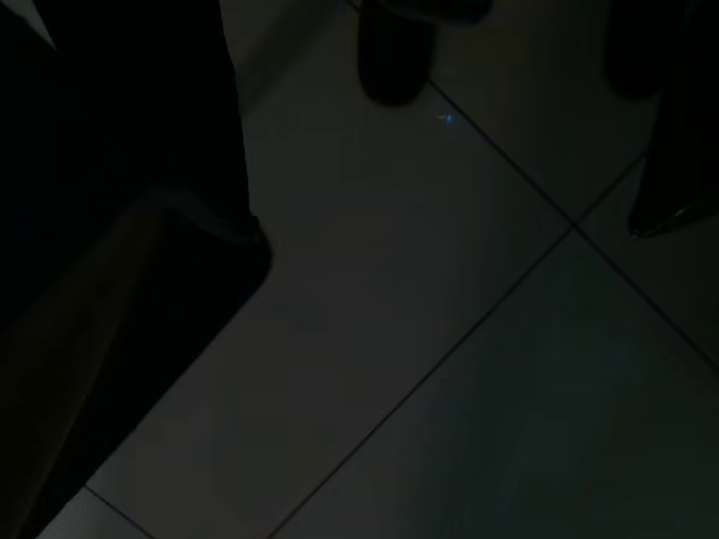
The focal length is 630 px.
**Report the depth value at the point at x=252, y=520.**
72.9 cm

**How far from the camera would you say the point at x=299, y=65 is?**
61.4 cm

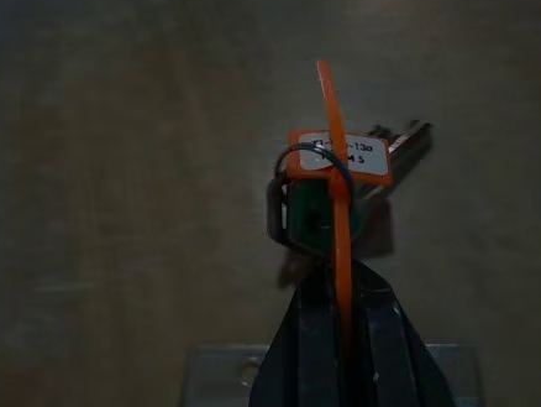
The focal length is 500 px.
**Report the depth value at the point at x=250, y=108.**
15.6 cm

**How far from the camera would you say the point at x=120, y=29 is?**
18.5 cm

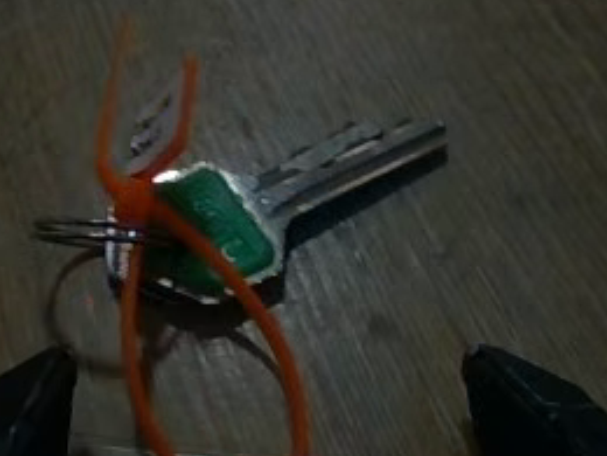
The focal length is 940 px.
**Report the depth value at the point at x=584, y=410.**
9.4 cm

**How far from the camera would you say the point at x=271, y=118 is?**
15.4 cm

